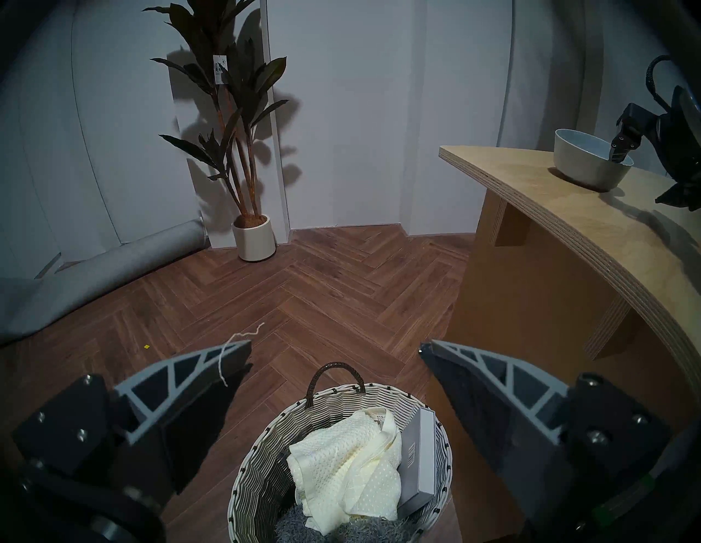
**Okay, point (x=257, y=409) versus point (x=528, y=239): which one's closer to the camera?**
point (x=528, y=239)

**What's the distance to point (x=390, y=48) from the camera position, in mm? Number only.**
1309

**How much farther than point (x=227, y=327) is point (x=311, y=178) from the camera, in mm? Number only.**
582

**Estimate depth: point (x=494, y=23). Report lengths in mm. Number only.**
1090

**I'd like the distance from the camera to point (x=265, y=312). Report lengths in mm. Number only.**
1180

**In the actual world, point (x=257, y=409) is how far from point (x=227, y=327), in mm? Number only.**
417

